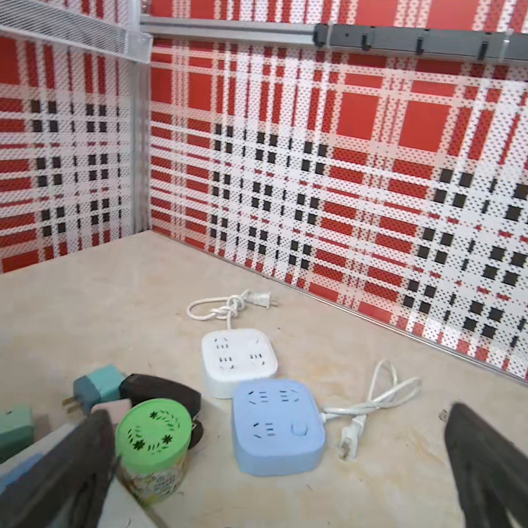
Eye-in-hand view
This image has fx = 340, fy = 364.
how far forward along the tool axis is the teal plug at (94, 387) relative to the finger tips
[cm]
Approx. 20.7 cm

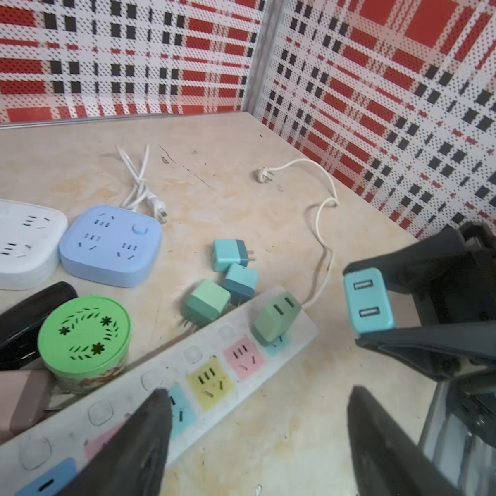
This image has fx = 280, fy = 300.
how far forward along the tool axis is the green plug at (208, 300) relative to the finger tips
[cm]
Approx. 20.2 cm

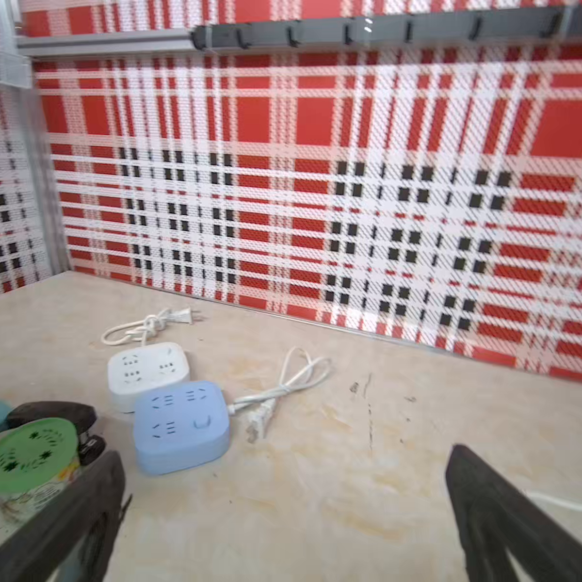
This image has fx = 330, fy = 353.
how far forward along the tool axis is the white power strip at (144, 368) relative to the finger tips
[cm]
Approx. 27.7 cm

